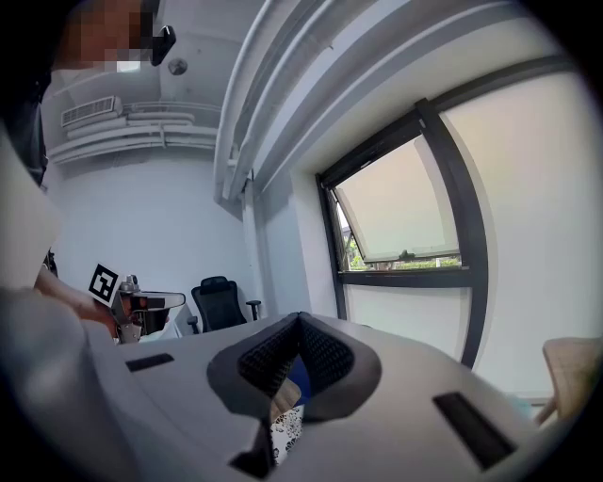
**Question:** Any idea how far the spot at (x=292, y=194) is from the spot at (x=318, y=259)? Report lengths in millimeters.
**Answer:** Measured in 3D, the distance from the spot at (x=292, y=194) to the spot at (x=318, y=259) is 505 mm.

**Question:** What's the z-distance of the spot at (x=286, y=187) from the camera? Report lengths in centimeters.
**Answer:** The estimated depth of the spot at (x=286, y=187) from the camera is 104.7 cm.

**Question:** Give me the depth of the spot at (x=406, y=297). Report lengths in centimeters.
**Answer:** The spot at (x=406, y=297) lies at roughly 70.1 cm from the camera.

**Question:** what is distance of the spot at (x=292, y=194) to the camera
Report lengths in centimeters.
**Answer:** The z-distance from the camera to the spot at (x=292, y=194) is 99.0 cm.

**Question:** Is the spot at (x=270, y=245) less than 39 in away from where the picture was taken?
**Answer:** No

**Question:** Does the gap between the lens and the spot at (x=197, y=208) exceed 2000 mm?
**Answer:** No

